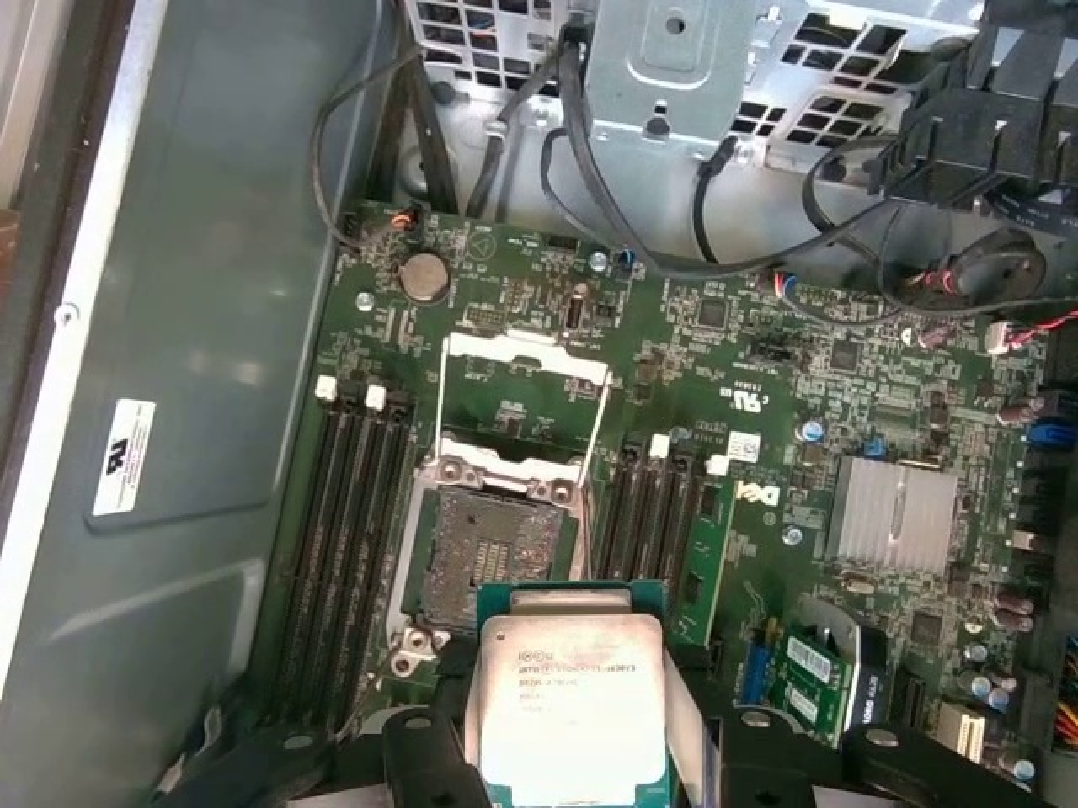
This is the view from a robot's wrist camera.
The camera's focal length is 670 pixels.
camera to the cpu cover distance pls
Measure in cm. Roughly is fine. Format: JSON
=> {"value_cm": 28}
camera to the finned heatsink distance pls
Measure in cm. Roughly is fine. Format: JSON
=> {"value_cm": 27}
What's the finned heatsink's width (cm)? Roughly is fine. Format: JSON
=> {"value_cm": 5}
